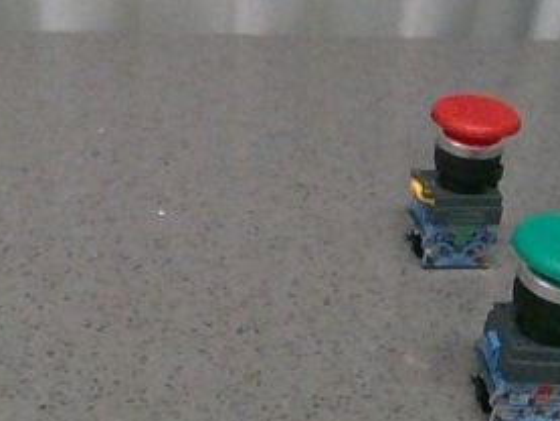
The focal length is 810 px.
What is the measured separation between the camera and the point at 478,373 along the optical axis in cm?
33.9

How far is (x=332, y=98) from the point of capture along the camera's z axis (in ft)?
1.878

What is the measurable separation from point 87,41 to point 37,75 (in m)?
0.081

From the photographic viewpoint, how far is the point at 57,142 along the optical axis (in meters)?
0.485

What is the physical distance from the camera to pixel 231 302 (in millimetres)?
365

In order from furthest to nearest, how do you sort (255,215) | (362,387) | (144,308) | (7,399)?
(255,215), (144,308), (362,387), (7,399)

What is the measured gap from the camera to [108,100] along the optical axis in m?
0.545

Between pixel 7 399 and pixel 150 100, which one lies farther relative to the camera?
pixel 150 100

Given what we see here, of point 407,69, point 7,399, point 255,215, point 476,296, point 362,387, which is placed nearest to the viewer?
point 7,399

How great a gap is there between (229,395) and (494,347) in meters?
0.100

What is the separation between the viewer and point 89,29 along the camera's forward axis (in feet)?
2.187

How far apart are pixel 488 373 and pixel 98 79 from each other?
369mm

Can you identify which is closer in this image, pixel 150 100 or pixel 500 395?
pixel 500 395

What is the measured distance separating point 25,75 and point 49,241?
22.8cm

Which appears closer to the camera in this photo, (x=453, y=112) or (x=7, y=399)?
(x=7, y=399)

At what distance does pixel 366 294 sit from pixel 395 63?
0.308 m

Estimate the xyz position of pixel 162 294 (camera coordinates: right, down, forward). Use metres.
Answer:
(-0.054, 0.038, 0.364)

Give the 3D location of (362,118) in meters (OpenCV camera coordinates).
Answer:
(0.053, -0.061, 0.548)

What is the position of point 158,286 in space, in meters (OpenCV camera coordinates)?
(-0.056, 0.035, 0.370)

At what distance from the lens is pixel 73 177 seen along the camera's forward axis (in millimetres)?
449

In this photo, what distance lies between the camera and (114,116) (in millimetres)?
522

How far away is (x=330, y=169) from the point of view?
0.481 metres

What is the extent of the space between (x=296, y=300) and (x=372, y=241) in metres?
0.066
